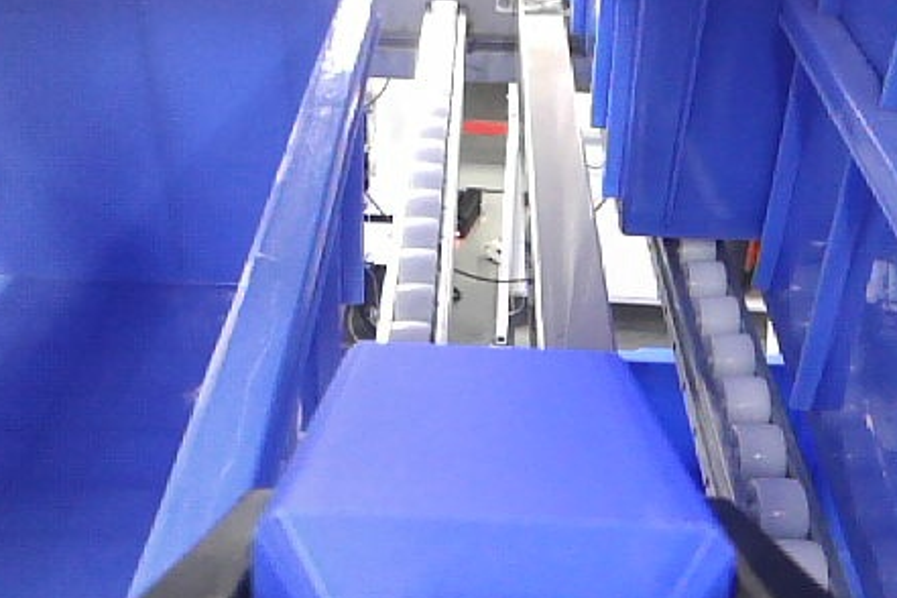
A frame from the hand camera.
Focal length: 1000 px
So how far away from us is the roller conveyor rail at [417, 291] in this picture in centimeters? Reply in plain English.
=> 57.3 cm, roughly.
